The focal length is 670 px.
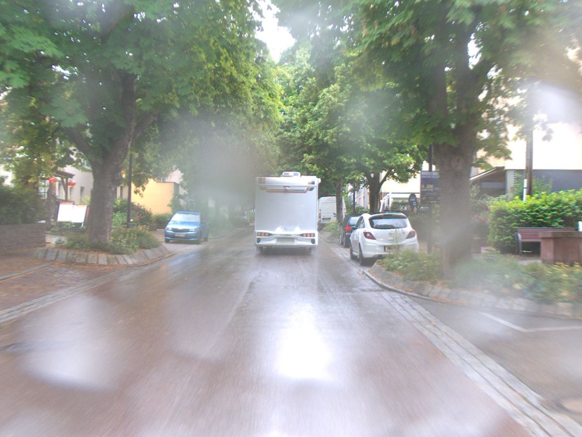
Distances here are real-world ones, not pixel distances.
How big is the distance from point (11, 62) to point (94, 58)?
1.99 m

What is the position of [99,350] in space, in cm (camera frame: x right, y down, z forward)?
(-211, 139, 747)

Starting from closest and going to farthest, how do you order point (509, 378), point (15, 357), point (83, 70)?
point (509, 378), point (15, 357), point (83, 70)

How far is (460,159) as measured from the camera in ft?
42.5

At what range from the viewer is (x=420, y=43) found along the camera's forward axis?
10.9 m

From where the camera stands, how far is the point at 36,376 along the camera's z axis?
247 inches

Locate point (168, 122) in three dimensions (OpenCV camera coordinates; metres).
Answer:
(-4.03, -3.00, 22.17)

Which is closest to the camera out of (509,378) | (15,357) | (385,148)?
(509,378)

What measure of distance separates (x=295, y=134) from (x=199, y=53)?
1608 cm

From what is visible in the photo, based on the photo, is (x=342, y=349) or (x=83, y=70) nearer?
(x=342, y=349)

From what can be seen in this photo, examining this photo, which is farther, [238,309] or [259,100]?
[259,100]

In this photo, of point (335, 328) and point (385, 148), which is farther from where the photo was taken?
point (385, 148)

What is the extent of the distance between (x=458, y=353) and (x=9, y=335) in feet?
17.9

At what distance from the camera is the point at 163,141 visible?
2260cm

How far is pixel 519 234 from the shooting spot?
21.8 meters

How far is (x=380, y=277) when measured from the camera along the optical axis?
14.7m

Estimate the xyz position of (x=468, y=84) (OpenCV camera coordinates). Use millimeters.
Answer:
(3498, -2523, 13102)

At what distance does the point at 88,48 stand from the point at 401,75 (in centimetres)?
848

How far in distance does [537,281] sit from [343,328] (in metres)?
3.82

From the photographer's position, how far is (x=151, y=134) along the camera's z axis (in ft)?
75.6

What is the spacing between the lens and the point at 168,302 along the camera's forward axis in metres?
11.3

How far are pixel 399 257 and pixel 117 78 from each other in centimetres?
999

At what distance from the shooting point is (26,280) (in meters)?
14.8
